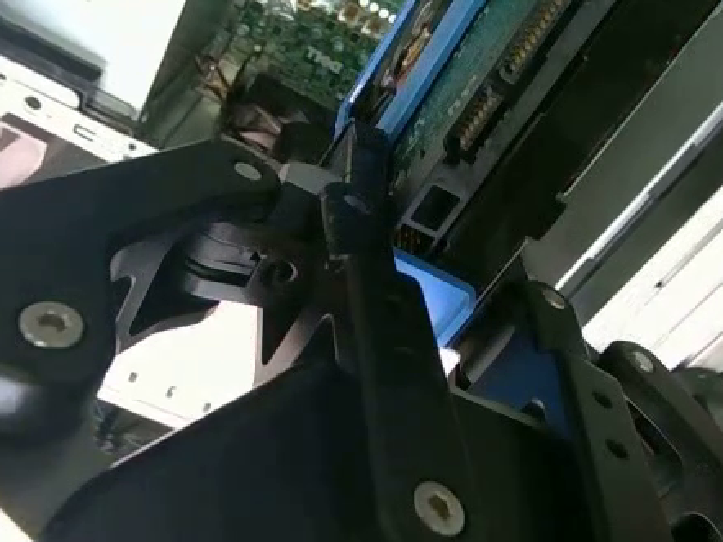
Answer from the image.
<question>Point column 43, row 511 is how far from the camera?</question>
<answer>The camera is separated from point column 43, row 511 by 6.5 centimeters.</answer>
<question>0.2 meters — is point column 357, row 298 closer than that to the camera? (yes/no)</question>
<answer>Yes</answer>
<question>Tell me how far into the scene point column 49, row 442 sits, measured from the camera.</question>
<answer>The z-distance from the camera to point column 49, row 442 is 7.0 centimeters.</answer>
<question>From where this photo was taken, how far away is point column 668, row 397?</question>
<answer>Point column 668, row 397 has a depth from the camera of 11.4 centimeters.</answer>
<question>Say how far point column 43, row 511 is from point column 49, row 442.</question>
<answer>Between point column 43, row 511 and point column 49, row 442, the distance is 0.8 centimeters.</answer>
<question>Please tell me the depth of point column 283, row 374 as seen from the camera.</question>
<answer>Seen from the camera, point column 283, row 374 lies at a depth of 8.7 centimeters.</answer>
